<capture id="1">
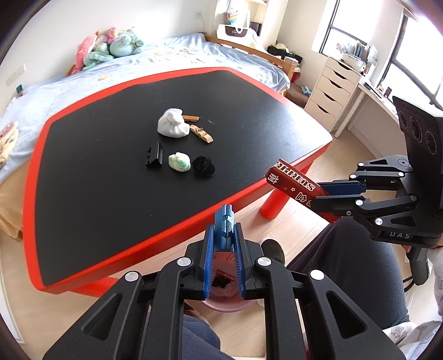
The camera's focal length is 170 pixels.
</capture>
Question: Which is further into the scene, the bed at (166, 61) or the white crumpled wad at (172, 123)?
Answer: the bed

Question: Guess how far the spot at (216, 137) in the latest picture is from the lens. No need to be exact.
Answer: 12 in

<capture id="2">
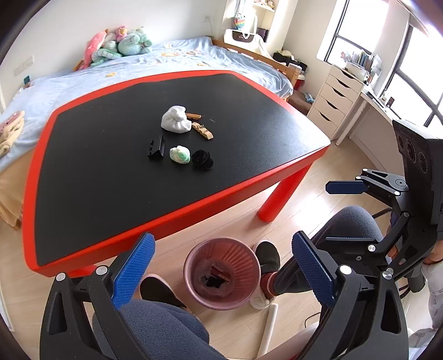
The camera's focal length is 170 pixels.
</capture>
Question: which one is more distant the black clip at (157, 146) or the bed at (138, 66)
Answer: the bed

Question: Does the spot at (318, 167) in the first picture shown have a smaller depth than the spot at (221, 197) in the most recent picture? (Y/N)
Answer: N

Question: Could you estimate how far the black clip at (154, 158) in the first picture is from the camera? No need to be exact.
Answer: 9 in

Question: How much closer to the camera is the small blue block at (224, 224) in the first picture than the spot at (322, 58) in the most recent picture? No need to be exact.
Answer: 52 in

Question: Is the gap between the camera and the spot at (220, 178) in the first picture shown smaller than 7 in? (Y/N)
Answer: N

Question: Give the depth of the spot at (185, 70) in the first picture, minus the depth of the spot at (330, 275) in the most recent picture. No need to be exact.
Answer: 17 in

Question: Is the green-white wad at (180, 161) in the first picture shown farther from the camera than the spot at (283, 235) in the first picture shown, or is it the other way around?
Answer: the spot at (283, 235) in the first picture shown

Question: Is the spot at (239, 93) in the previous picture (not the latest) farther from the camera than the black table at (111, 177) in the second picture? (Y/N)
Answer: Y

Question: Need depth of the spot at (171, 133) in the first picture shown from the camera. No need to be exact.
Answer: 11 in

